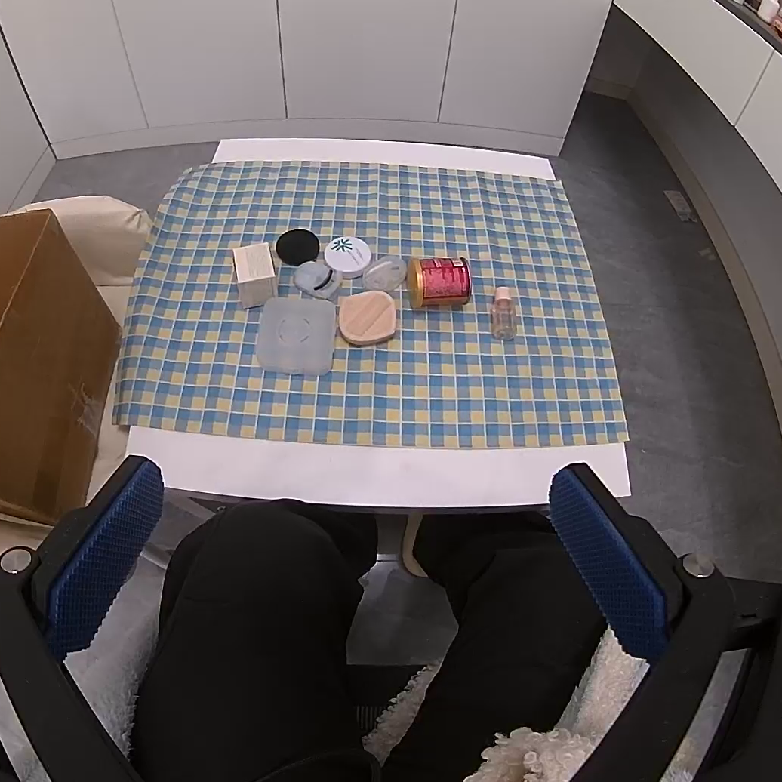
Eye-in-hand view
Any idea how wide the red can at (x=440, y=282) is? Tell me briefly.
Just about 7.0 centimetres.

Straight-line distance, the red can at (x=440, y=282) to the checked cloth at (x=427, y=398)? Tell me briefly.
Around 12.6 centimetres, point to point.

